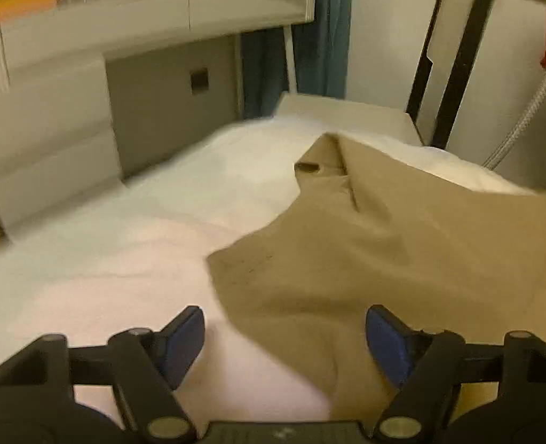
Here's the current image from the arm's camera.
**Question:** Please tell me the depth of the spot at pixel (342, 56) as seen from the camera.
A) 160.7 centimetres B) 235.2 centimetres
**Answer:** A)

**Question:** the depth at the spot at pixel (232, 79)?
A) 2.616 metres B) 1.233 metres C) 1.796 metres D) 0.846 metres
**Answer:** C)

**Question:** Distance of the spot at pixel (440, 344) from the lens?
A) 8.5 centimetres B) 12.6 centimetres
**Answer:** A)

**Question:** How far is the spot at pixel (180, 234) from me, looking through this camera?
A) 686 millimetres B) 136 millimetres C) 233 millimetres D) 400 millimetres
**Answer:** C)

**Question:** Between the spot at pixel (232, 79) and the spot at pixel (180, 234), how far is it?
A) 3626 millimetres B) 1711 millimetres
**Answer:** B)

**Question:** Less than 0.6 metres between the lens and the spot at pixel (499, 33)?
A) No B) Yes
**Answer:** A)

